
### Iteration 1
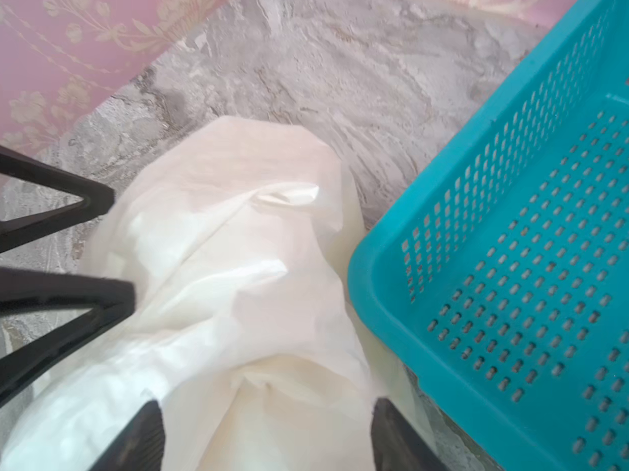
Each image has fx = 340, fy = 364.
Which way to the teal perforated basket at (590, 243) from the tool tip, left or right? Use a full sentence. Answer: Relative to the end effector, the teal perforated basket at (590, 243) falls on the right.
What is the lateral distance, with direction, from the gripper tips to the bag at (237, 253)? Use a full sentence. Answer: The side-to-side move that centers the gripper on the bag at (237, 253) is 0.009 meters left.

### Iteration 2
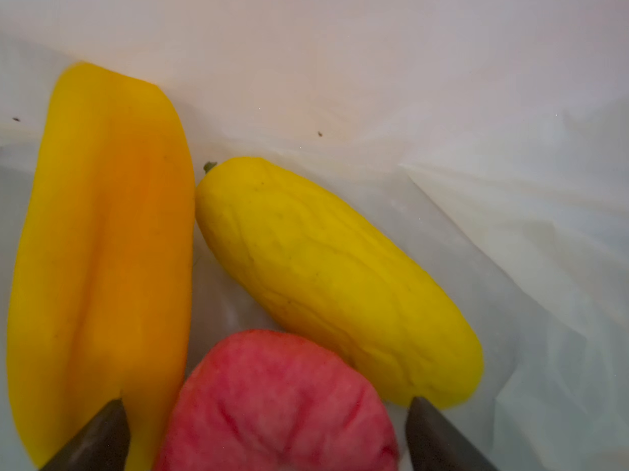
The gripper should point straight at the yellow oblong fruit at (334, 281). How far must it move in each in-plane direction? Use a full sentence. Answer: The gripper is lined up with the yellow oblong fruit at (334, 281) once it moves 0.025 meters right and 0.020 meters up.
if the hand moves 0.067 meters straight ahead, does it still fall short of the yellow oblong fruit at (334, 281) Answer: no
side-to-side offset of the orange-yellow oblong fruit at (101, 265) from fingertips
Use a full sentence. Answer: Laterally, the orange-yellow oblong fruit at (101, 265) lies away from the gripper tips by 0.046 meters left.
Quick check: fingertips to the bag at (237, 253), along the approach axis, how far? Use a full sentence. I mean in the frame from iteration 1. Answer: The axial distance from the jaws to the bag at (237, 253) is 0.059 meters.
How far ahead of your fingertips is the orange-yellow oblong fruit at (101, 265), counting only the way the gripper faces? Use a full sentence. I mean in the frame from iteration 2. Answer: Along the gripper's pointing direction, the orange-yellow oblong fruit at (101, 265) lies ahead of the fingertips by 0.022 meters.
